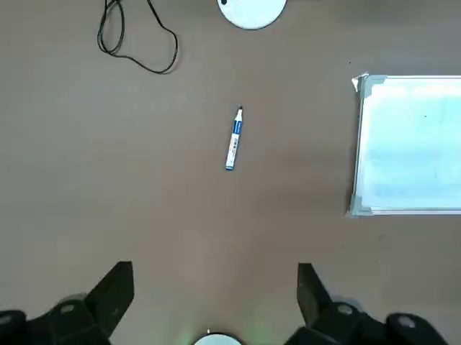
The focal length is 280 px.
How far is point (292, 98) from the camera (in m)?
0.582
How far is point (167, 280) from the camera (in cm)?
66.6
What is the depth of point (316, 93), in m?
0.578
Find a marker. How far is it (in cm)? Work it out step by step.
Pixel: (235, 138)
Edge pixels: (228, 170), (241, 106)
Span in pixels = √((241 - 228)² + (170 - 106)²) = 65 px
True span ≈ 13.8 cm
Depth = focal length · true span / span in pixels = 280 · 13.8 / 65 = 59.4 cm
